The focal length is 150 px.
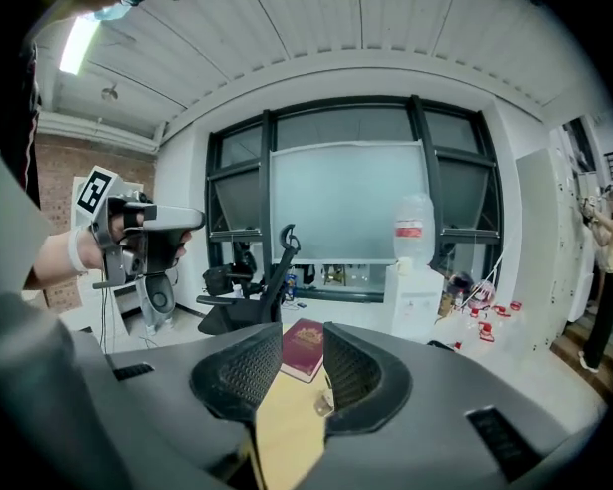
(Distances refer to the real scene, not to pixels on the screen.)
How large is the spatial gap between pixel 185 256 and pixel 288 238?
1440 millimetres

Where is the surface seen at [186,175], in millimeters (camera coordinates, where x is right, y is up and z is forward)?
(-1470, 872, 1469)

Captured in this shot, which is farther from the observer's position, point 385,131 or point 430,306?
point 385,131

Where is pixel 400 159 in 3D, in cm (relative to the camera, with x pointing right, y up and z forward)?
(91.9, 84.2, 123.2)

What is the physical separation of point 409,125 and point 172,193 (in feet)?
9.776

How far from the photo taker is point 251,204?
172.9 centimetres

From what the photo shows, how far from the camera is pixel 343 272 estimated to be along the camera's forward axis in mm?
1577

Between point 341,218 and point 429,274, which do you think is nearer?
point 429,274

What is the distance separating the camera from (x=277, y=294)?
0.996m

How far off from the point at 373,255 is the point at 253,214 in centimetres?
142.1

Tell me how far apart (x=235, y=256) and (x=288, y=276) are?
2.524ft

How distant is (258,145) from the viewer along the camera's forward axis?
65.71 inches

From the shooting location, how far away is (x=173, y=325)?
136.2 centimetres

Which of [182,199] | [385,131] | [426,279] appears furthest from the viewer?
[182,199]

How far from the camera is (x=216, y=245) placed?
1891 millimetres

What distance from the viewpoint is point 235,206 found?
1.789 metres

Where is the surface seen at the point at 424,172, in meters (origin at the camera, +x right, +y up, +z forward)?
(1.132, 0.705, 1.162)

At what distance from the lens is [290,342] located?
0.411 meters

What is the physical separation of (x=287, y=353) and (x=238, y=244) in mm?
1622

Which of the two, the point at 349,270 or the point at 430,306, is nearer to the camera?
the point at 430,306

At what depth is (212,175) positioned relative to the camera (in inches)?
65.90

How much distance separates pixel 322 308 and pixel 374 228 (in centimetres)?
91.7

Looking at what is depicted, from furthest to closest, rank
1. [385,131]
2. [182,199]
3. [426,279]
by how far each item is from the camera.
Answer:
[182,199]
[385,131]
[426,279]
